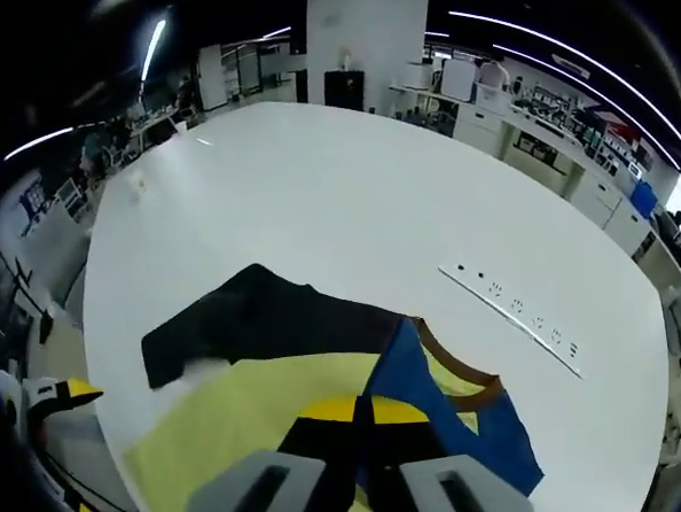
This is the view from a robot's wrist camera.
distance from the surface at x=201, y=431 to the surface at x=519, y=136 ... 4897 millimeters
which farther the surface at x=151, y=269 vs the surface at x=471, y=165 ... The surface at x=471, y=165
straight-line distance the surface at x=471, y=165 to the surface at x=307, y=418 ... 725 millimeters
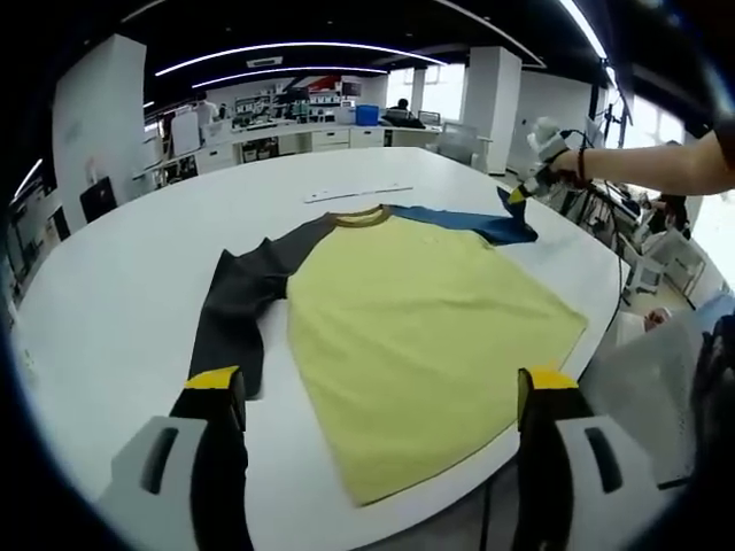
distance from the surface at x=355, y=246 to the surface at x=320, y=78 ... 7162 millimeters
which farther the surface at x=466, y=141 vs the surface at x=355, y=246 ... The surface at x=466, y=141
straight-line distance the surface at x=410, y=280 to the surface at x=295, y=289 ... 149 millimeters
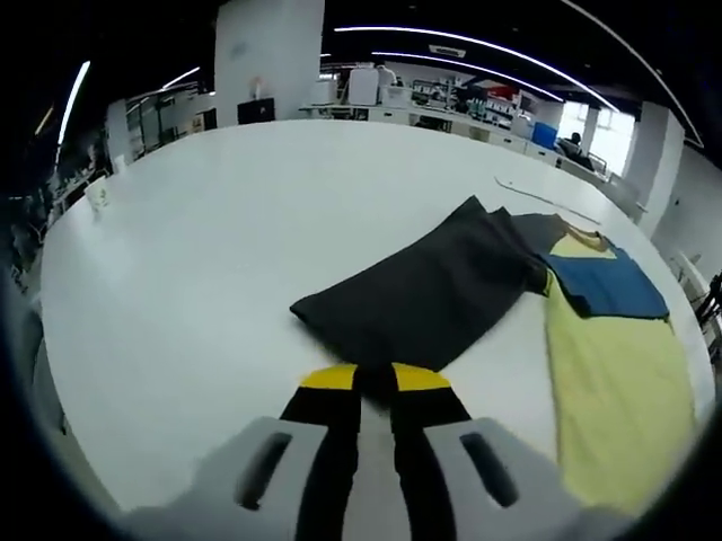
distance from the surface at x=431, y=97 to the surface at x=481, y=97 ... 1272 millimeters
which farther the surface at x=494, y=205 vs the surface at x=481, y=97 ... The surface at x=481, y=97
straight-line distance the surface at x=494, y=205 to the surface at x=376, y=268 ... 234 millimeters
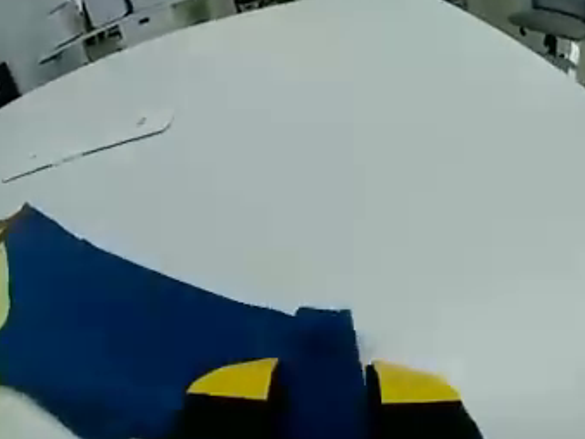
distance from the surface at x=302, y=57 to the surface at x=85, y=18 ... 2383 millimeters
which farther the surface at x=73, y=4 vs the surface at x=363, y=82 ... The surface at x=73, y=4
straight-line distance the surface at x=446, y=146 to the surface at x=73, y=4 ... 2743 millimeters
